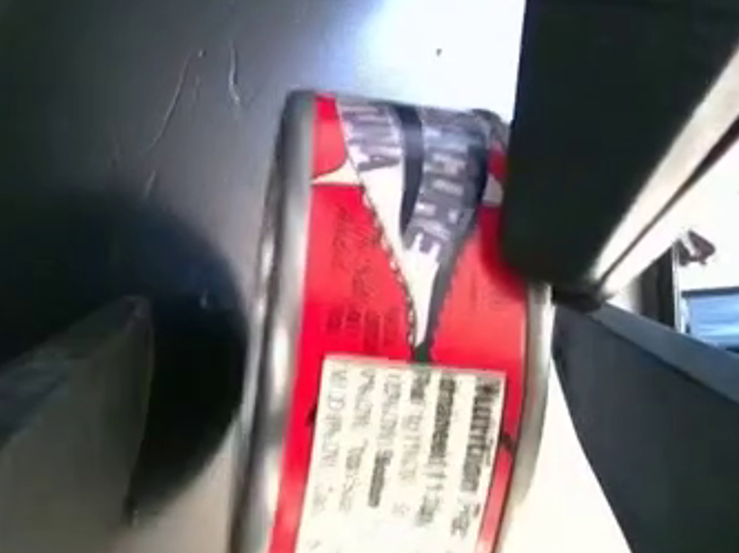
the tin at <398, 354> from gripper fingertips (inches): 0.9
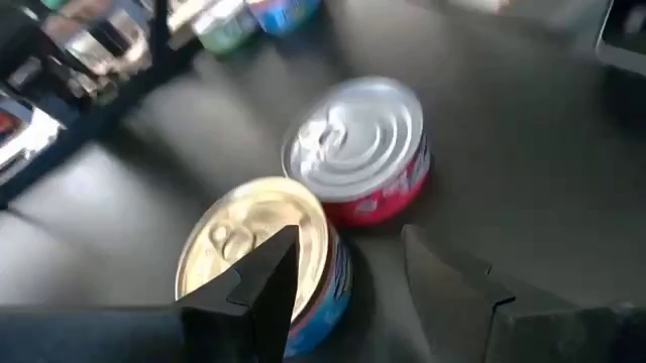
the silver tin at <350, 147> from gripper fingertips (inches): 3.3
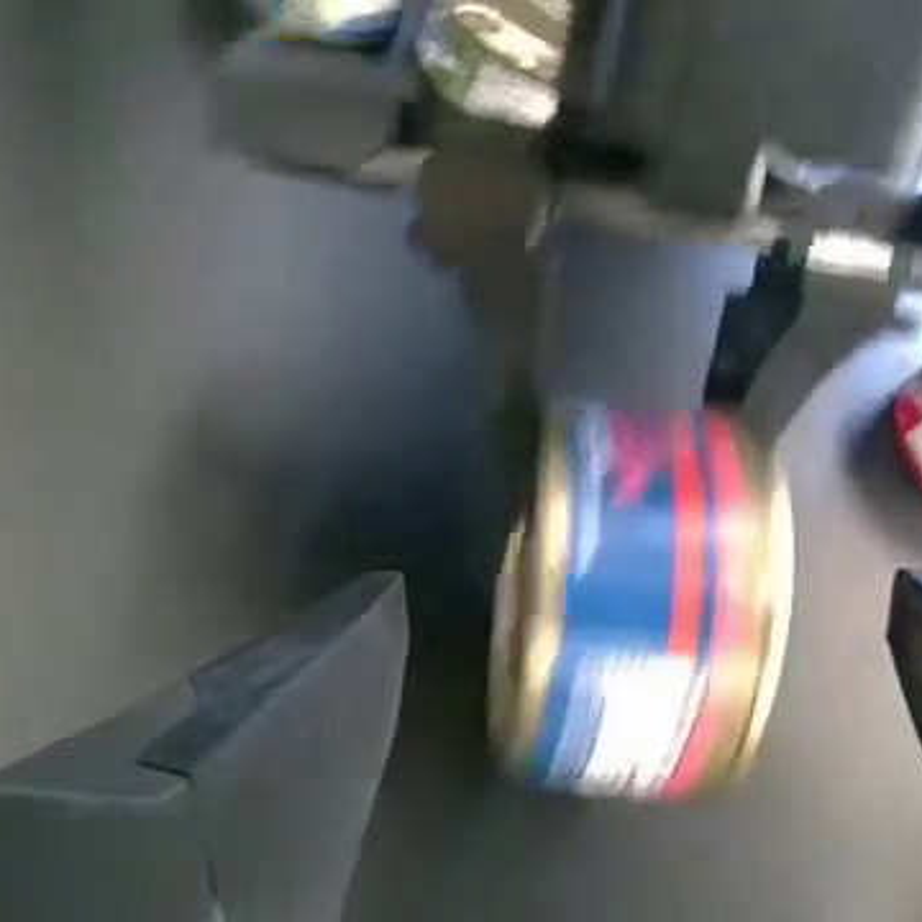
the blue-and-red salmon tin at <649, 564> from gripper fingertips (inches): 1.7
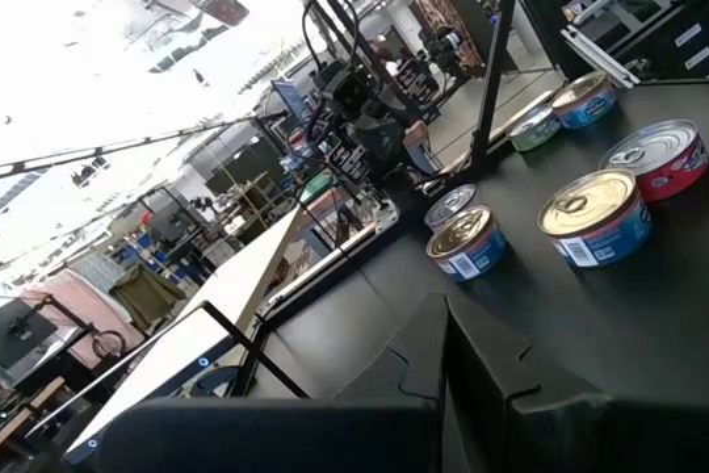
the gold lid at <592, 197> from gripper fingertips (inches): 11.5
